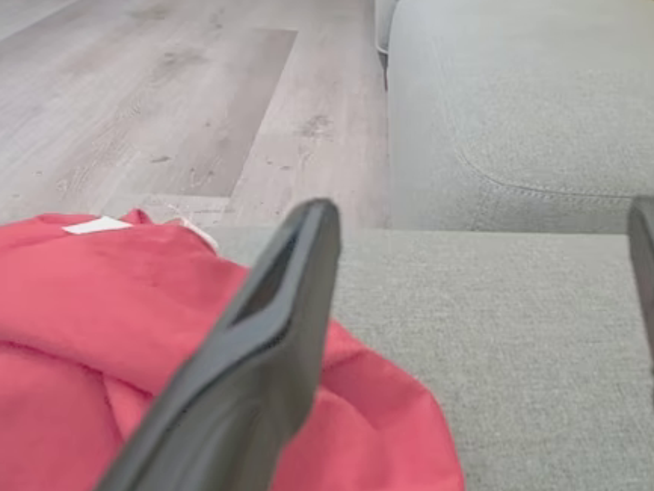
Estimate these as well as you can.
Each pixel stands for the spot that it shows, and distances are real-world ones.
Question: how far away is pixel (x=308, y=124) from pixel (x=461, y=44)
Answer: 69 centimetres

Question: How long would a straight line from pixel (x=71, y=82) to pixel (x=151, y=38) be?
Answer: 43 centimetres

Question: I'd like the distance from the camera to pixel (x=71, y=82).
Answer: 177 centimetres

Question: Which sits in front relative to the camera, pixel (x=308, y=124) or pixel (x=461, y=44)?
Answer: pixel (x=461, y=44)

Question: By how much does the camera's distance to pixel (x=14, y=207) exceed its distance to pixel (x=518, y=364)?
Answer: 93 centimetres

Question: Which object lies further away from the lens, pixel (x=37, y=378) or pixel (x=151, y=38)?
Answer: pixel (x=151, y=38)

